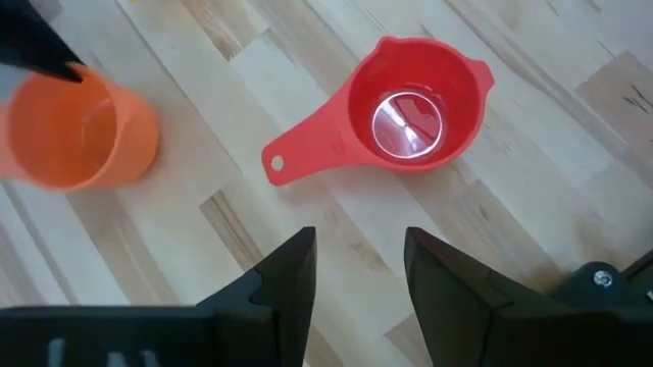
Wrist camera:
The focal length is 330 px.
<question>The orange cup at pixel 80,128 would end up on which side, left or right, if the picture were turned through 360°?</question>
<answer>Left.</answer>
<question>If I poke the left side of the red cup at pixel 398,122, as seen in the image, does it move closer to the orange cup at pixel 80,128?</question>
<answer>No.</answer>
